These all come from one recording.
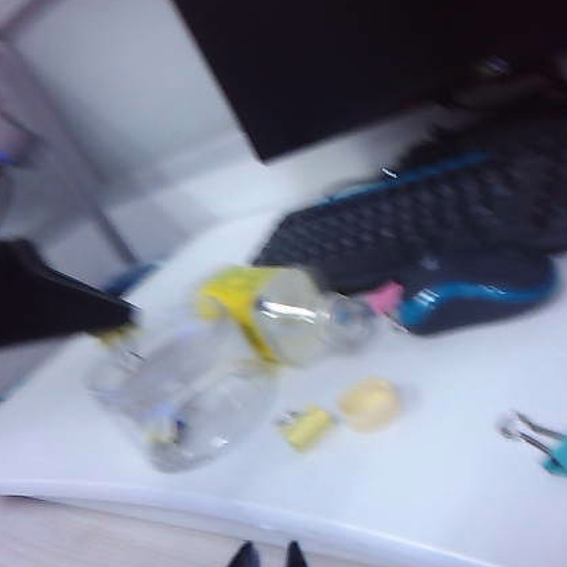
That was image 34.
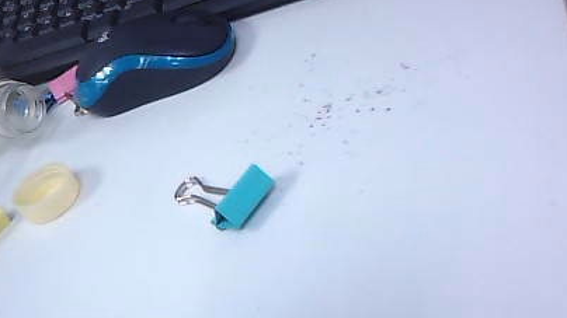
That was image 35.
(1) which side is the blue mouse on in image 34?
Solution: right
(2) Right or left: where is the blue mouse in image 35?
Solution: left
